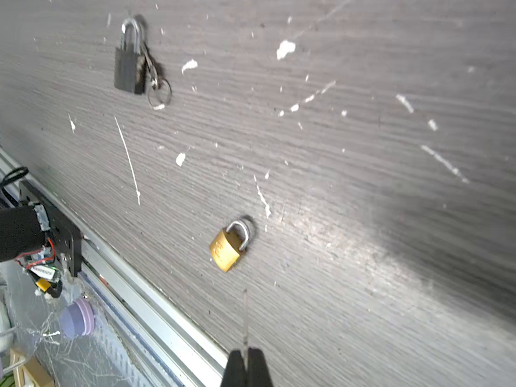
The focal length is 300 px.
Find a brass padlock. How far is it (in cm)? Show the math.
Position in the image: (228, 246)
Edge pixels: (215, 262), (245, 225)
Size in the image = √((245 − 215)² + (262 − 225)²) = 48 px
True size ≈ 3.1 cm
Distance from the camera = focal length × true size ÷ size in the image = 300 × 3.1 ÷ 48 = 19.4 cm
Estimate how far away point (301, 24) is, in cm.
14.6
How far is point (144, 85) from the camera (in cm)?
23.4
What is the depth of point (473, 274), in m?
0.12
